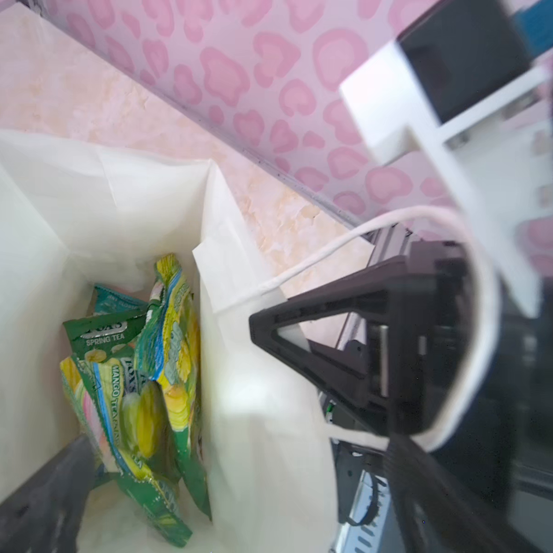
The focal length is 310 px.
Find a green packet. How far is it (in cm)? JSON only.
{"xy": [131, 408], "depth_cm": 21.9}
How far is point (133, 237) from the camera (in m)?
0.23
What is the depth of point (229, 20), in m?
0.43
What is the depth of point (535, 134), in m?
0.10
